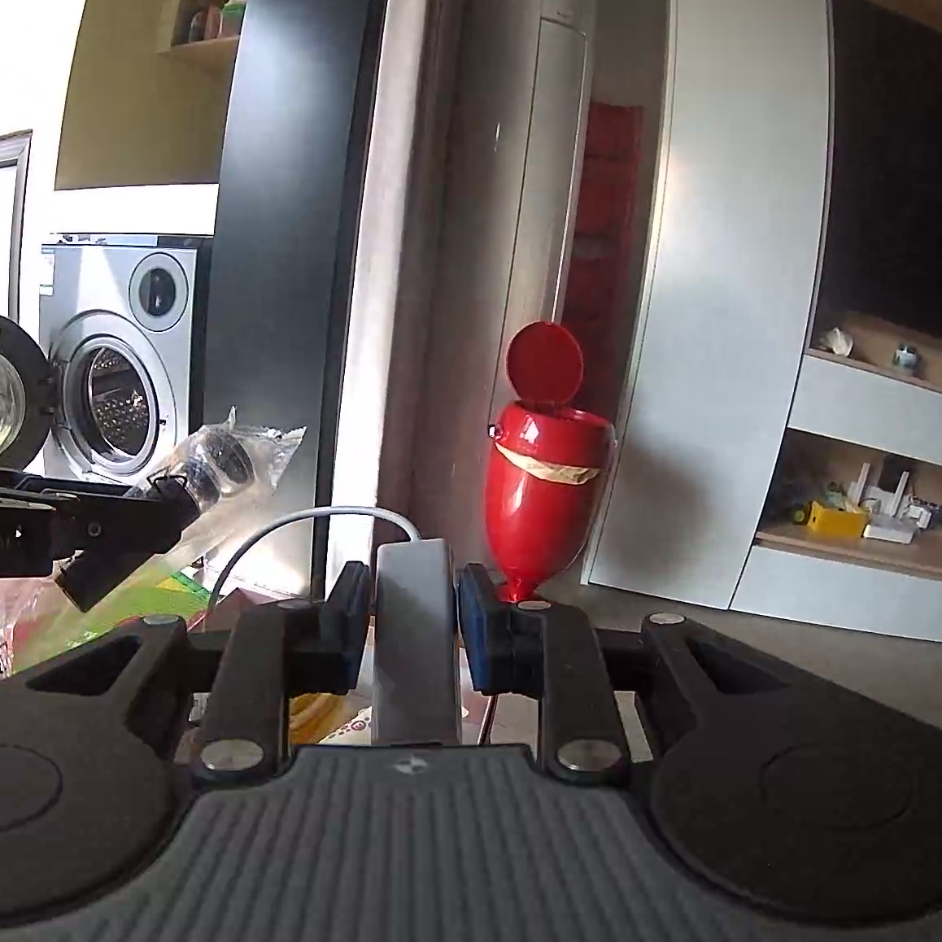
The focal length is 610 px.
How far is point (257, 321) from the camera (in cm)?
126.0
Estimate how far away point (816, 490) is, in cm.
153.7
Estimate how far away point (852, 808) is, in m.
0.038
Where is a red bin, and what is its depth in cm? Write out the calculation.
Location: (550, 451)
Edges: (491, 453), (605, 477)
Size in the image = sqrt((605 - 491)^2 + (477 - 453)^2) = 116 px
True size ≈ 23.8 cm
Depth = focal length * true size / size in the image = 610 * 23.8 / 116 = 125.2 cm
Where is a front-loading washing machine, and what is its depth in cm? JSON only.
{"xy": [98, 396], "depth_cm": 155.7}
